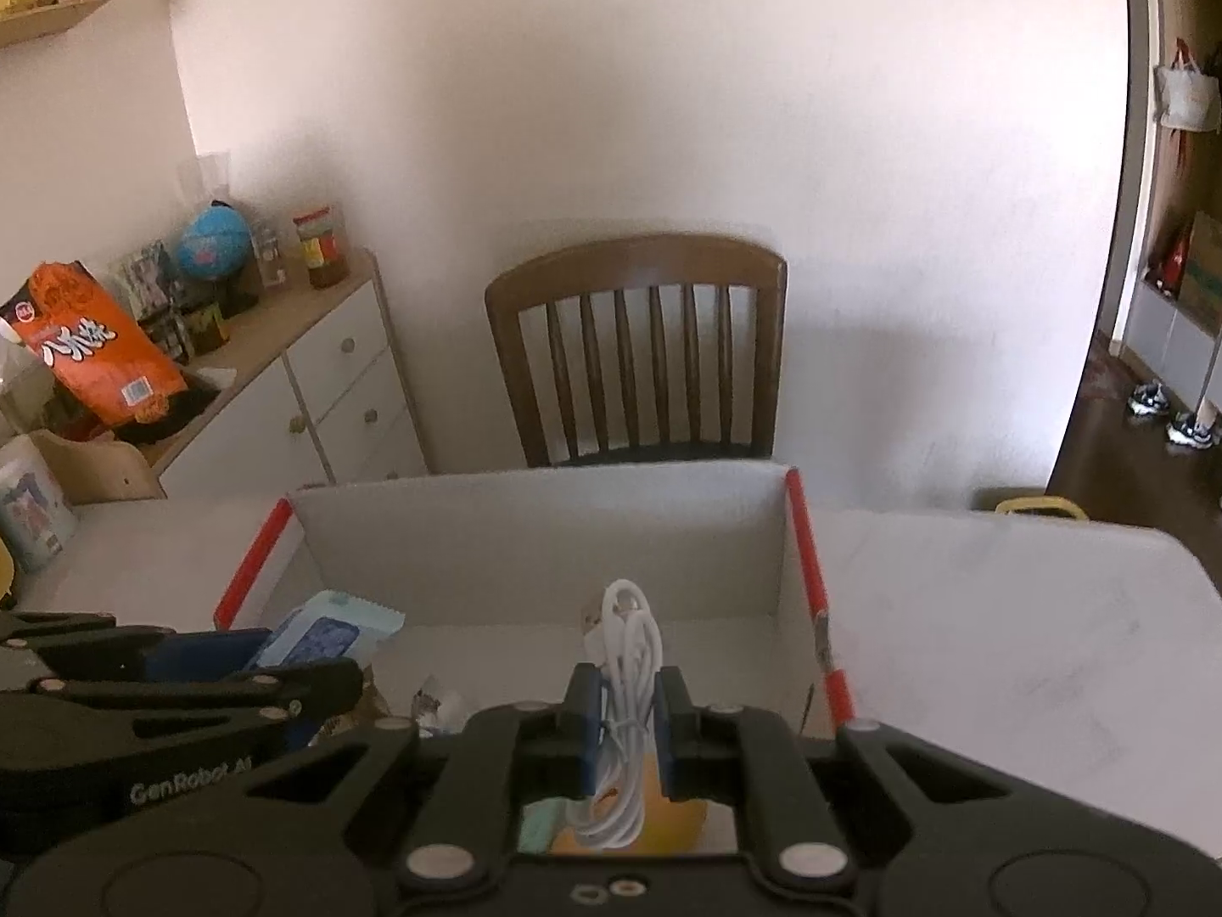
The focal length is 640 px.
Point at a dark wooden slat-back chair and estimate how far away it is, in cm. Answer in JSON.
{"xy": [644, 351], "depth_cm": 99.8}
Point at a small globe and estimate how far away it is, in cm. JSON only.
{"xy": [211, 241], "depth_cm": 81.4}
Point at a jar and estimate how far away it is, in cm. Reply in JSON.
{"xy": [319, 250], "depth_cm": 87.5}
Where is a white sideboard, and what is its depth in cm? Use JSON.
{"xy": [339, 394], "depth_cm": 90.1}
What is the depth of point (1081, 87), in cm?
59.6
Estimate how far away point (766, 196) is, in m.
0.840
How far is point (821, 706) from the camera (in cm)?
22.1
